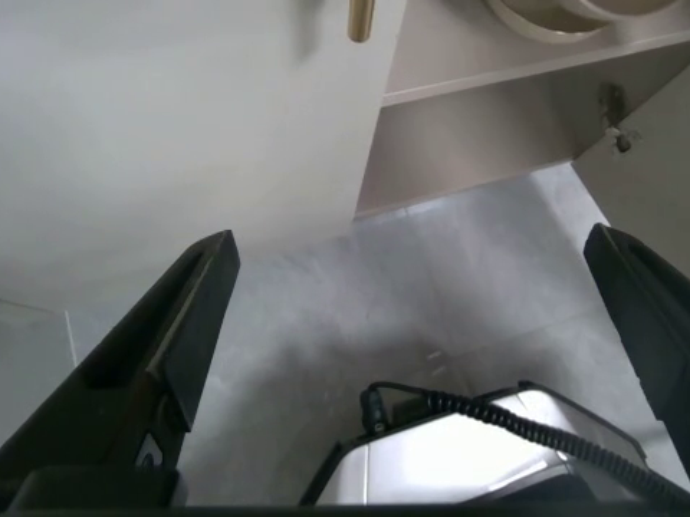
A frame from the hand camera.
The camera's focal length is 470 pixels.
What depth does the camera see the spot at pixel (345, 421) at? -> The spot at pixel (345, 421) sits about 72.1 centimetres away.
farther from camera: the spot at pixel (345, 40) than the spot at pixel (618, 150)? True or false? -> False.
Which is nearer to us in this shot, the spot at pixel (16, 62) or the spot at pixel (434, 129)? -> The nearer one is the spot at pixel (16, 62).
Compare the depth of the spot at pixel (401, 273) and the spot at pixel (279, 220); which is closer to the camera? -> It looks like the spot at pixel (279, 220) is nearer.
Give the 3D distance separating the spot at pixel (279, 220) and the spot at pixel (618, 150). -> Around 49.6 centimetres.
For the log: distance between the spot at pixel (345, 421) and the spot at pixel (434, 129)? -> Roughly 46.7 centimetres.
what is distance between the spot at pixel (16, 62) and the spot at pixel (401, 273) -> About 62.9 centimetres apart.
